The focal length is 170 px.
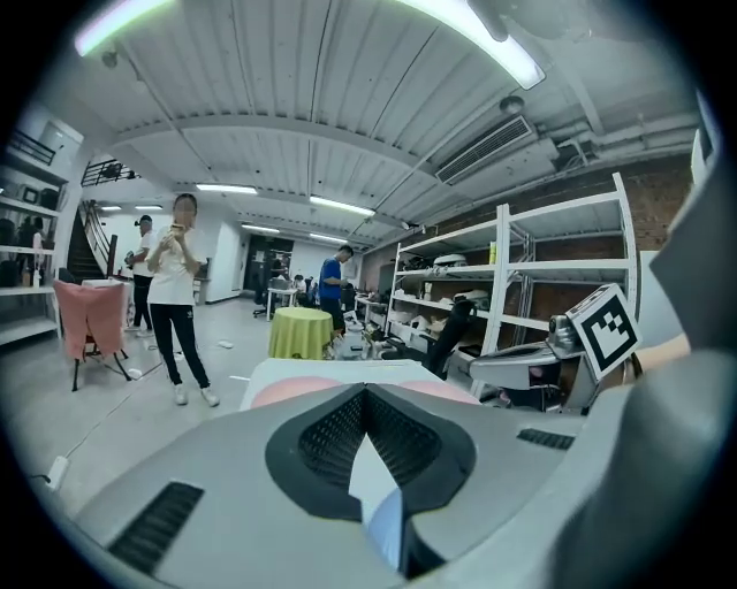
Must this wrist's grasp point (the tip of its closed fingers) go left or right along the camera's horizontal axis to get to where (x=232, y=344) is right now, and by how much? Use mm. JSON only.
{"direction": "left", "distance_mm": 2011}

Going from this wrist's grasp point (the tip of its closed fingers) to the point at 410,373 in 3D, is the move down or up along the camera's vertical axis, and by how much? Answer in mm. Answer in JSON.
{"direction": "down", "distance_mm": 250}

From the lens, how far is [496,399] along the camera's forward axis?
1459 millimetres

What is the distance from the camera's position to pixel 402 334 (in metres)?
3.845

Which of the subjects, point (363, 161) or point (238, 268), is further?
point (238, 268)

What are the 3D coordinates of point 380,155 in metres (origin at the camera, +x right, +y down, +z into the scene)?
(0.156, -1.702, 1.813)

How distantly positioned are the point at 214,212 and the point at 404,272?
551.3 cm

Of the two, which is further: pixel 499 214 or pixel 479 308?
pixel 479 308

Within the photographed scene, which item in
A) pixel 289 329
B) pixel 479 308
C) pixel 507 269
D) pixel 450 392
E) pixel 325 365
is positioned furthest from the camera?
pixel 479 308

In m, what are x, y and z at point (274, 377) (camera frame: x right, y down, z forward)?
(-0.269, 0.244, 0.440)

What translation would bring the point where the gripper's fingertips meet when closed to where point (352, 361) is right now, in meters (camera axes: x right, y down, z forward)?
(-0.067, 0.214, 0.545)

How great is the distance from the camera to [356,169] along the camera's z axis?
2446 millimetres

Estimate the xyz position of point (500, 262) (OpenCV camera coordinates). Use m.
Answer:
(1.142, -0.267, 1.281)

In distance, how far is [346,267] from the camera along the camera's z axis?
22.062ft

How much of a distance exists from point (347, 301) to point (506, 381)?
4.153 m

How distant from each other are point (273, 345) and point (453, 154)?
3.067 metres

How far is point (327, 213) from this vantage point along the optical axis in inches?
173.85

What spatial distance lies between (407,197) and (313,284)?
4.168m

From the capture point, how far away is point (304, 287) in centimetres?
570.1

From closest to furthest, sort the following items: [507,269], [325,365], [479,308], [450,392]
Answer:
[450,392], [325,365], [507,269], [479,308]

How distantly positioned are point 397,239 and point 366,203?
1.578 m

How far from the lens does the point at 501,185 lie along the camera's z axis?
64.97 inches

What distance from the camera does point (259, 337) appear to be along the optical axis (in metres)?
2.678

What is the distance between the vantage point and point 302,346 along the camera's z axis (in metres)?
1.550

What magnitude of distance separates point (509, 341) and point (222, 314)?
542.6cm

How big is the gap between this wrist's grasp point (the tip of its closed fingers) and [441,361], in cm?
152.8

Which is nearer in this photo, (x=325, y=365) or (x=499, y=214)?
(x=325, y=365)
